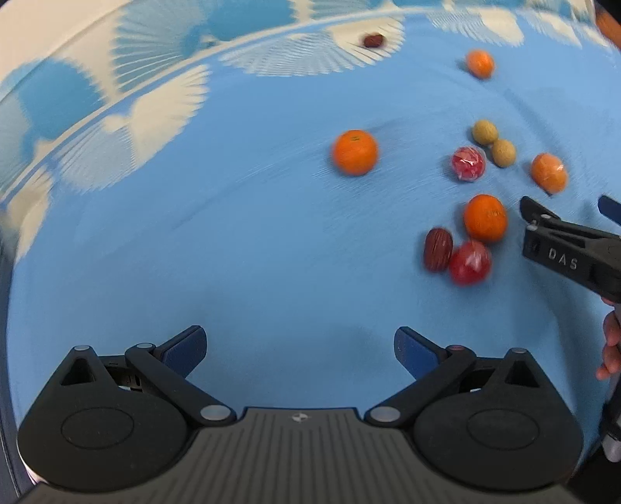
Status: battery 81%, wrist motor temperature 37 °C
Estimate the distance that separates the blue cloth at (241, 240) and the red wrapped fruit at (470, 262).
17.8 cm.
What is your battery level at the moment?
81%
Range to the blue cloth at (241, 240)?
23.7 cm.
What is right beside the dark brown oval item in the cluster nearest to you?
A shiny dark red round item is right next to it.
What depth would a depth sensor at the camera report for the dark red date at (437, 249)?
19.0 cm.
how far away is the red wrapped fruit at (470, 262) from the camera in this shot
17.5 cm.
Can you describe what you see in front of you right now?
I see a table covered with a blue cloth that has a pale patterned border, with small orange, red, tan and dark brown fruit-like items scattered mostly on the right side. My two dark gripper fingers are open at the bottom of the view. Another dark gripper marked DAS reaches in from the right, with part of a hand below it.
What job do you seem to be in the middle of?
Probably picking up or sorting small items
